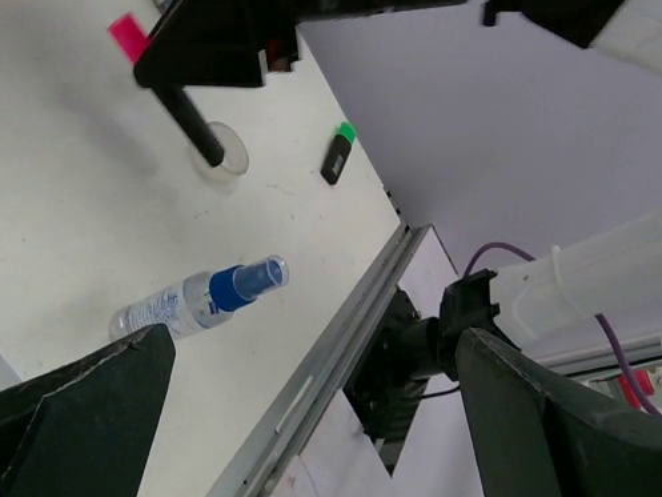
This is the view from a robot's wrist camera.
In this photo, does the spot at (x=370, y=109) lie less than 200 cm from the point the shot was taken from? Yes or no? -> Yes
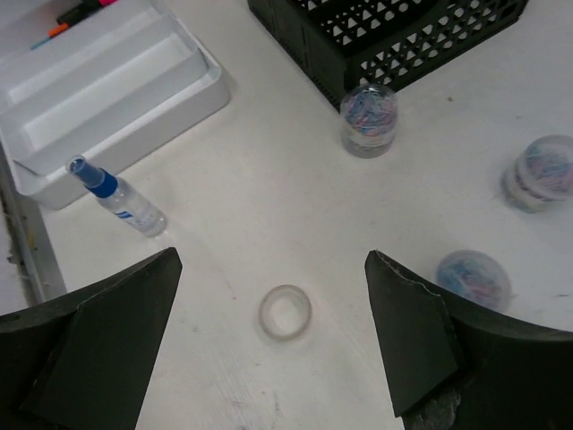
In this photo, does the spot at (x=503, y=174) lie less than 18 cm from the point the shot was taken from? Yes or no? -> No
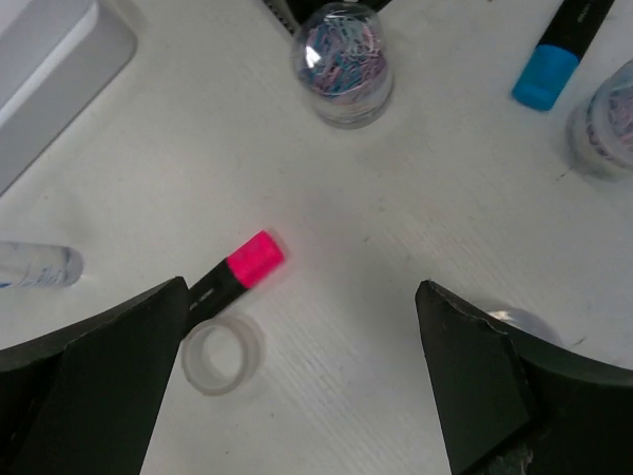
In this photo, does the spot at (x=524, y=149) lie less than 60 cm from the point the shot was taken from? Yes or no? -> Yes
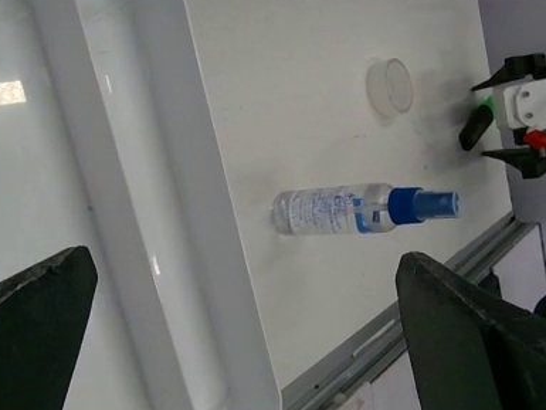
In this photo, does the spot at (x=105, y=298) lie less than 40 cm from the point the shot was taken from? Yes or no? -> Yes
